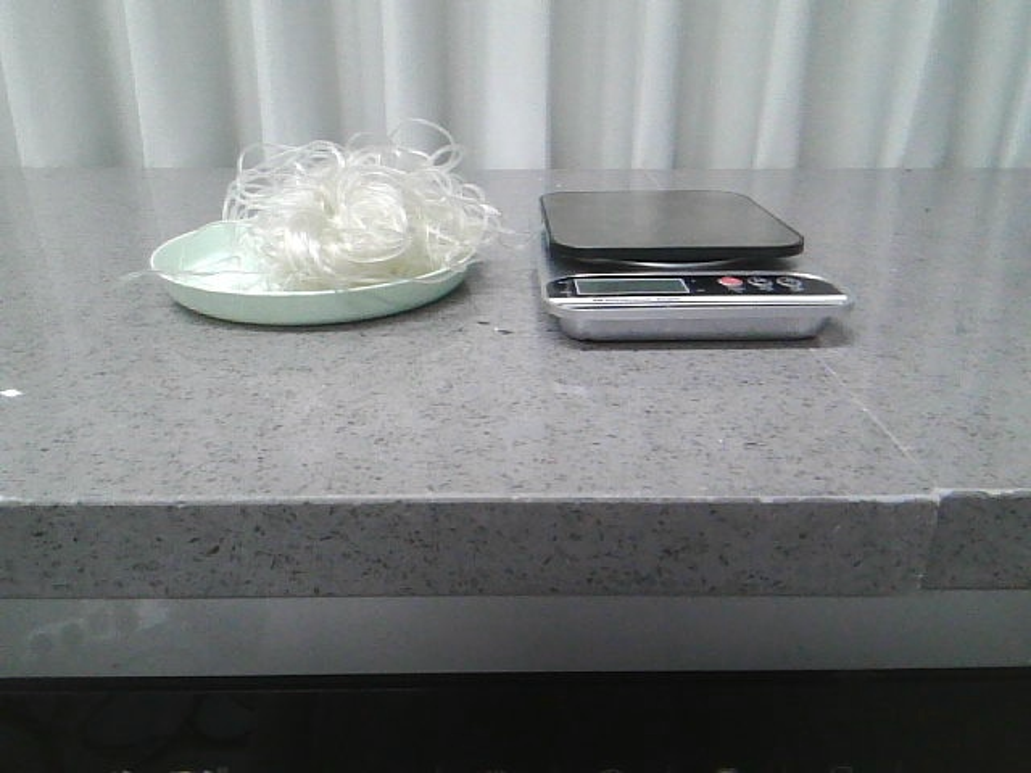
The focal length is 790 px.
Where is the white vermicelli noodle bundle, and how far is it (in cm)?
(392, 205), 39.6 cm
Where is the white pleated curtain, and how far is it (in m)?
(86, 84), 0.860 m
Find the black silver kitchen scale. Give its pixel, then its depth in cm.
(619, 266), 42.2 cm
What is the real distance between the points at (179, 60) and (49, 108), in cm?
15.1
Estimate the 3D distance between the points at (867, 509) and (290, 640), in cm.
21.2
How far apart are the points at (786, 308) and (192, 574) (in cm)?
27.5
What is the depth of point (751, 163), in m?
0.856
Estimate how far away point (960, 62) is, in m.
0.869
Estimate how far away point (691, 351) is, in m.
0.373
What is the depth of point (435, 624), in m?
0.299
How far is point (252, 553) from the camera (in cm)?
26.5
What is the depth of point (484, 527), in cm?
26.1
